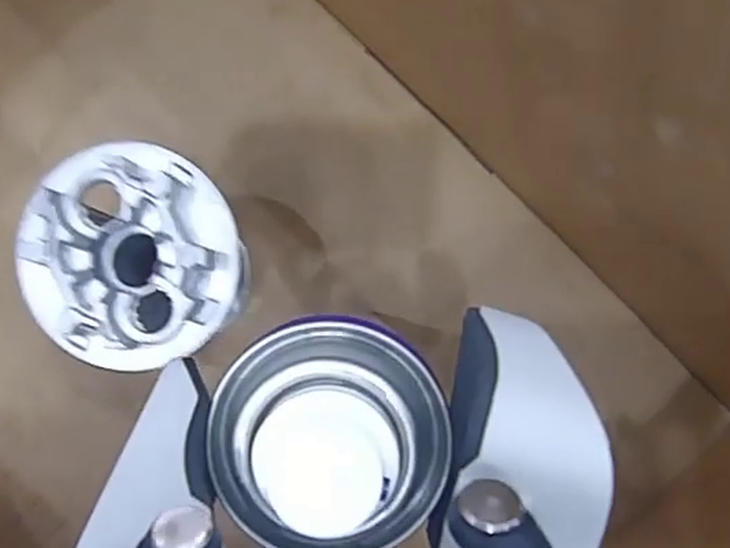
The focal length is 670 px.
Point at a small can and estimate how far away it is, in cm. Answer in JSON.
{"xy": [329, 441], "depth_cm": 9.9}
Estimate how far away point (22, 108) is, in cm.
23.2
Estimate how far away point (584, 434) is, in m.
0.09
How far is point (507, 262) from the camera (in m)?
0.22
